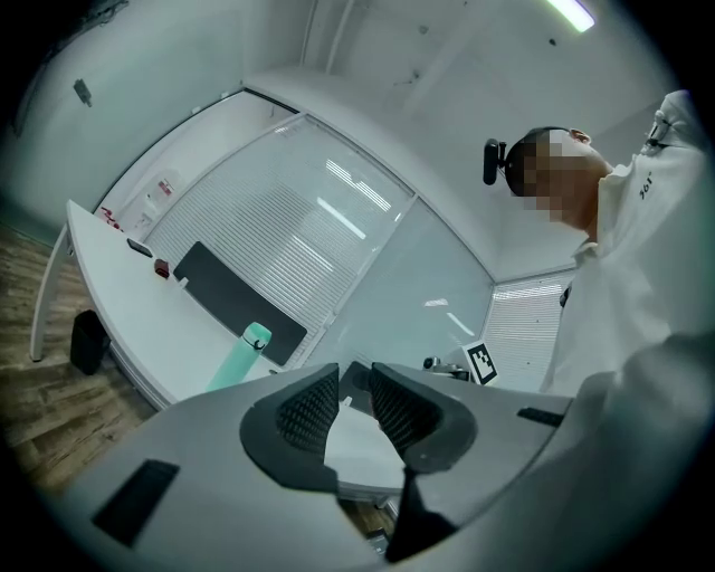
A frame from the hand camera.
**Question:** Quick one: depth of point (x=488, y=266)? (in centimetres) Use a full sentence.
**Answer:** Seen from the camera, point (x=488, y=266) lies at a depth of 150.8 cm.

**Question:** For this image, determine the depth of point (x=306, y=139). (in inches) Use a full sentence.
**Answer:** Point (x=306, y=139) is at a depth of 42.9 in.

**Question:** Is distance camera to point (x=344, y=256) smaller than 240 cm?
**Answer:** yep

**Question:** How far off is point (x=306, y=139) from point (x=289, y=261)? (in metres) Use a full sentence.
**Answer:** Going straight from point (x=289, y=261) to point (x=306, y=139) covers 1.055 m.

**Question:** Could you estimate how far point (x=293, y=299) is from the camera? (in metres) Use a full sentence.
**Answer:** Relative to the camera, point (x=293, y=299) sits at a depth of 0.892 m.

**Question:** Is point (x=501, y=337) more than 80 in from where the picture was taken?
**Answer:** nope

